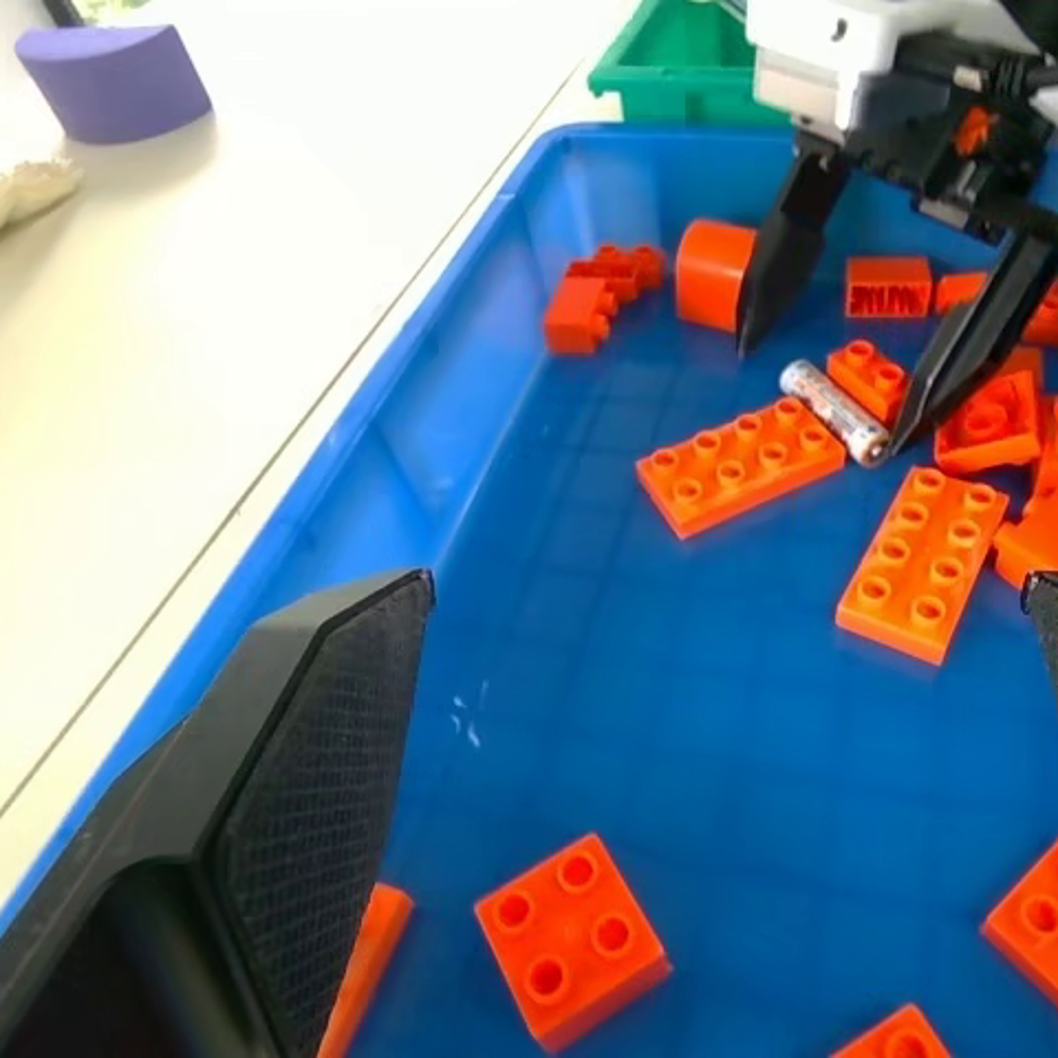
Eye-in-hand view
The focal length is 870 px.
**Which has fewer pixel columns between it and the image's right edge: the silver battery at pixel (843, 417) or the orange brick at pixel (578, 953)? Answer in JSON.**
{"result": "the silver battery"}

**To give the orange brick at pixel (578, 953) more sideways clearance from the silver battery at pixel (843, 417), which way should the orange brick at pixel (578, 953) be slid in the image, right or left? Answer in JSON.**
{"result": "left"}

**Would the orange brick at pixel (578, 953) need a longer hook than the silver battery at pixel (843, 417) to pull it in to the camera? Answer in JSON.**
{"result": "no"}

